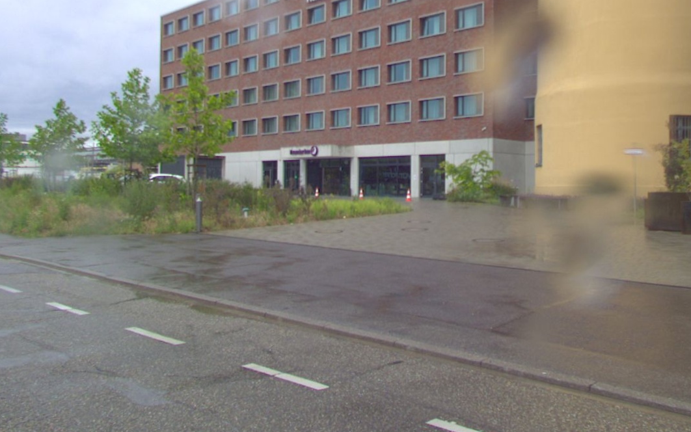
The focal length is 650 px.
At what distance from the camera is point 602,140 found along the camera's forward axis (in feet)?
84.4

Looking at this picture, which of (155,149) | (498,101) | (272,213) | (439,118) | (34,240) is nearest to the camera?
(34,240)

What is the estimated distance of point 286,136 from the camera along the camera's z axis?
2309 inches

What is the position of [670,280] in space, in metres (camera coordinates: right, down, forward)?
(4.82, 0.92, 9.53)

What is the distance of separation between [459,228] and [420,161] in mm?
30890

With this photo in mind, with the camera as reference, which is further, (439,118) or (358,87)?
(358,87)

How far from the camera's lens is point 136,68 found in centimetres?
2914

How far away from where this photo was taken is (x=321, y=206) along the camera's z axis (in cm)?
2141

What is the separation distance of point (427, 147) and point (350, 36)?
12.2 meters

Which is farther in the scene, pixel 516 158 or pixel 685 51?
pixel 516 158

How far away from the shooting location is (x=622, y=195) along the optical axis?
2456cm

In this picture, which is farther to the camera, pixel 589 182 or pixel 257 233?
pixel 589 182

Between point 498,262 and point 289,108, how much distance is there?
4880 cm

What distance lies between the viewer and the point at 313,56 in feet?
183

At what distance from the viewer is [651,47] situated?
24762 mm

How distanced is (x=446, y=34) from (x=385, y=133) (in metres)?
8.83

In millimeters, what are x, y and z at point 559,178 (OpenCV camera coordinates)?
(9228, -1561, 27473)

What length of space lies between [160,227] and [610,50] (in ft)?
61.6

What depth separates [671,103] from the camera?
24622mm

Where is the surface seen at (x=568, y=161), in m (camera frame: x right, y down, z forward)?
(9.45, -2.22, 27.04)

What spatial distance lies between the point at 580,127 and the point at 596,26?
4.11 meters

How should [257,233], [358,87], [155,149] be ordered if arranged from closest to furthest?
[257,233]
[155,149]
[358,87]

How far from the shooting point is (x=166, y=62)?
244 ft
